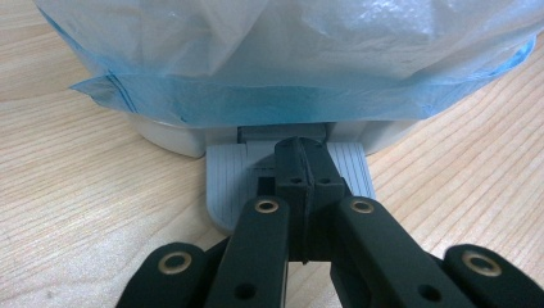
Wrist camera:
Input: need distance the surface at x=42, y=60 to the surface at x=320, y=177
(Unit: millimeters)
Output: I get 170 mm.
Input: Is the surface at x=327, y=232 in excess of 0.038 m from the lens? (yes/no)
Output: Yes.
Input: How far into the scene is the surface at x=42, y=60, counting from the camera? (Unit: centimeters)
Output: 15.4 cm, roughly.
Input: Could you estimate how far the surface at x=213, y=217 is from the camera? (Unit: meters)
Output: Approximately 0.092 m.
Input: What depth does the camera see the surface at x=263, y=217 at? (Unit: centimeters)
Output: I'd say 6.8 cm.
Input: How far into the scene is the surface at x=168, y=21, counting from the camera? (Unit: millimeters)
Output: Approximately 63 mm.
